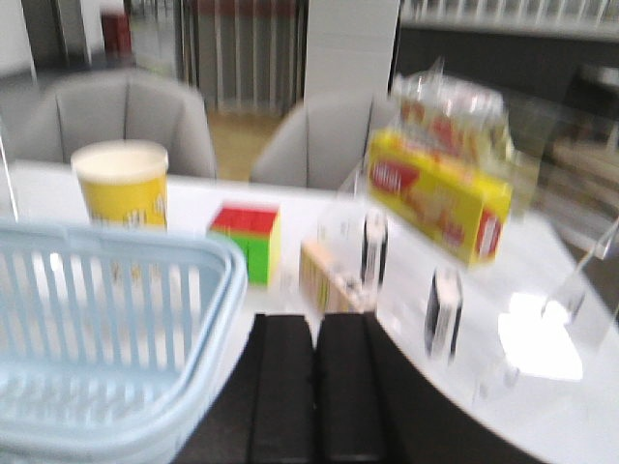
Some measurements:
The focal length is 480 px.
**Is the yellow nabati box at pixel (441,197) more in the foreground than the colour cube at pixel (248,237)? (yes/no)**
Yes.

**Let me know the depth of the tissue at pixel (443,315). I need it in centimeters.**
Around 44.4cm.

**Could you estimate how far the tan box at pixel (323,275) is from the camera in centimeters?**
Around 58.5cm.

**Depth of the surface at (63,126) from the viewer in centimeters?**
Around 110.1cm.

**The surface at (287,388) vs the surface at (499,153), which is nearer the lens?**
The surface at (287,388).

